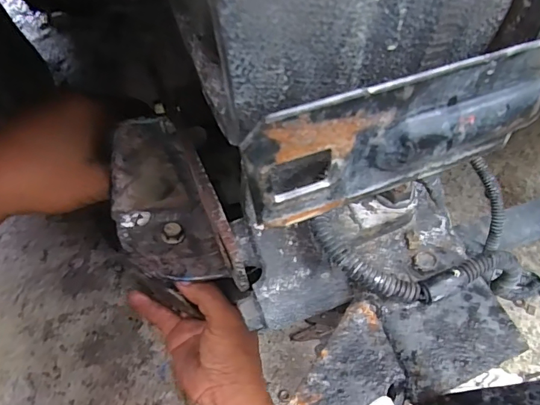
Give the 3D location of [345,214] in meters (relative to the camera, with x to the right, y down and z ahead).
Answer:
(0.042, 0.007, 0.230)

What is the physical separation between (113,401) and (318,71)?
29.47 inches

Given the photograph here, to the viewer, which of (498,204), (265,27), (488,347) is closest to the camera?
(265,27)

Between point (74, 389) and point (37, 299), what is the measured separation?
0.189m

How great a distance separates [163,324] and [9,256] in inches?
23.89

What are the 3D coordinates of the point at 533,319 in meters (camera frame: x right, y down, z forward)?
(0.459, 0.202, 0.671)

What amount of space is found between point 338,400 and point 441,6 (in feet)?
0.531

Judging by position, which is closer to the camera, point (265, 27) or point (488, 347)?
point (265, 27)

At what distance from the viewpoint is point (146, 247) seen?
1.177 ft

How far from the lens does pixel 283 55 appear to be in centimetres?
10.8

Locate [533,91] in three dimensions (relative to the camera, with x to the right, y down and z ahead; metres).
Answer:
(0.076, -0.032, 0.118)

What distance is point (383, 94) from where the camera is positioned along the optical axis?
0.103 meters

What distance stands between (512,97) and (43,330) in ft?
2.840

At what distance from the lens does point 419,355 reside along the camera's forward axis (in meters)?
0.192

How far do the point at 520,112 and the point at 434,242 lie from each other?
121 millimetres

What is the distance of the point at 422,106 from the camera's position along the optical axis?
0.365 feet

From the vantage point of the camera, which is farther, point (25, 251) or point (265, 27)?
point (25, 251)

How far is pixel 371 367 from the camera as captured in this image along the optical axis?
0.196 metres

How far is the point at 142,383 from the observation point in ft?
2.399

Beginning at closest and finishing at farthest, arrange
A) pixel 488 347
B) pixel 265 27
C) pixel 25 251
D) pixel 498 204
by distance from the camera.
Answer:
pixel 265 27
pixel 488 347
pixel 498 204
pixel 25 251

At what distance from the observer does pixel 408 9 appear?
0.354 ft

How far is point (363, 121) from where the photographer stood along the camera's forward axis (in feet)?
0.355
